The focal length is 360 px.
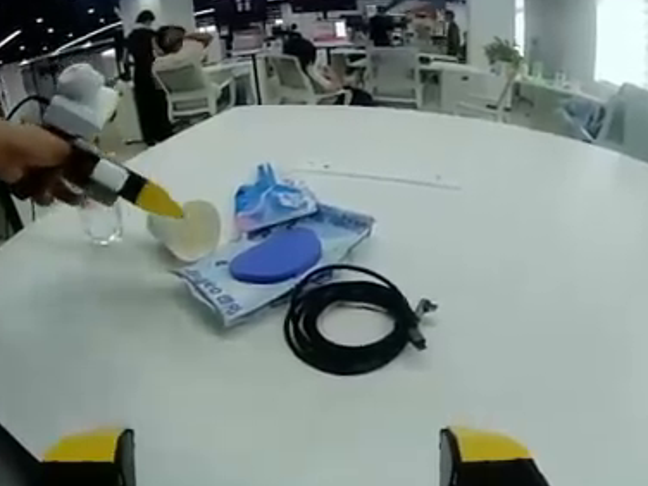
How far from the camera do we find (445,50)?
4.923m

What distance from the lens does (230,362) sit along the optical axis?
0.277m

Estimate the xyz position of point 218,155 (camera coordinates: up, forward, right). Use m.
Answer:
(0.190, 0.742, -0.223)

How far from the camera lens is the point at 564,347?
273 millimetres

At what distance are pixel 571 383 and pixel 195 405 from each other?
0.308 meters

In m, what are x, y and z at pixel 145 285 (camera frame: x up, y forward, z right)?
(-0.045, 0.369, -0.198)

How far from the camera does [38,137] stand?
0.259 metres

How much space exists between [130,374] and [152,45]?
3686 mm

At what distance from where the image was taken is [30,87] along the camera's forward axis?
406.2 cm

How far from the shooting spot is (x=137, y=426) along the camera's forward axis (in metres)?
0.219

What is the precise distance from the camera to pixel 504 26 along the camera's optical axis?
4.247 metres

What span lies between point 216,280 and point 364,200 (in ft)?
0.849

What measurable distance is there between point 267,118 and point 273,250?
0.754 m

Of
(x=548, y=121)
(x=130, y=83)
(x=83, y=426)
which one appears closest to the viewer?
(x=83, y=426)

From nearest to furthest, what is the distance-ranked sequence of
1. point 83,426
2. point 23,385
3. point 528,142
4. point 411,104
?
1. point 83,426
2. point 23,385
3. point 528,142
4. point 411,104

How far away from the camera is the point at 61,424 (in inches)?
8.21

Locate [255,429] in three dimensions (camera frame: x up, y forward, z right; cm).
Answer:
(-12.9, 22.4, -4.5)

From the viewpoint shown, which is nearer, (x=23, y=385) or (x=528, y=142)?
(x=23, y=385)

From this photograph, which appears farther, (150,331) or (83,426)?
(150,331)

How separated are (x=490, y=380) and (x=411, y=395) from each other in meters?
0.069

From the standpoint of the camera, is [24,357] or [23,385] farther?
[24,357]

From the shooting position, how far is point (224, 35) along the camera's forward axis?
3.300m

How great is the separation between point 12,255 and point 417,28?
587.9cm
